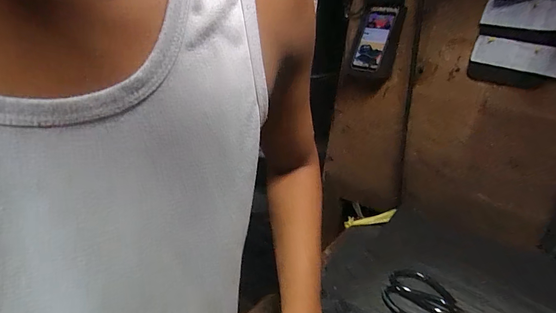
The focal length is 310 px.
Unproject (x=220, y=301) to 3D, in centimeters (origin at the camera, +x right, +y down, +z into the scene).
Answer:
(-5.3, 13.5, 28.6)

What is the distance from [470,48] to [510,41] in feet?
0.259

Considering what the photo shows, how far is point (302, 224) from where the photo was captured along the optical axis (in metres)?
0.424

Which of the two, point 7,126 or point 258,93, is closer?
point 7,126

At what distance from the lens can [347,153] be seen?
102.8cm

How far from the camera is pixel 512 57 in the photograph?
28.11 inches

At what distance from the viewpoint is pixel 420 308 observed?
0.454 metres

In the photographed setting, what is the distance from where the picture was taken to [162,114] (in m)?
0.189

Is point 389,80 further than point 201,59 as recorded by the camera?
Yes

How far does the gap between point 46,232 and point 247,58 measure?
0.530 feet

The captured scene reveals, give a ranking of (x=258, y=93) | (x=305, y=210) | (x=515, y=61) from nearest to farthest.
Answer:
(x=258, y=93), (x=305, y=210), (x=515, y=61)

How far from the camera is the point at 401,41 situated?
0.850 m

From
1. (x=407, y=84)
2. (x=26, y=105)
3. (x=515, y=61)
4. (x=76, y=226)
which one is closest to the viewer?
(x=26, y=105)

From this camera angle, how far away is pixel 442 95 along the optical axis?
0.835 metres

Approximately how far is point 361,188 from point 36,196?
3.005 feet

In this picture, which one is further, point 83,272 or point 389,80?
point 389,80

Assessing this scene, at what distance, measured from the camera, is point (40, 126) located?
0.156 meters

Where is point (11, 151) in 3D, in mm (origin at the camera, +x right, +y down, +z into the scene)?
(-129, -2, 153)

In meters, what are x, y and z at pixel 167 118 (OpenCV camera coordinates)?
(-0.066, -0.023, 0.191)

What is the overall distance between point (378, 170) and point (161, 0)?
0.872 metres

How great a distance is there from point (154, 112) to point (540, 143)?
0.900 meters

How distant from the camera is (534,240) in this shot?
0.698 meters
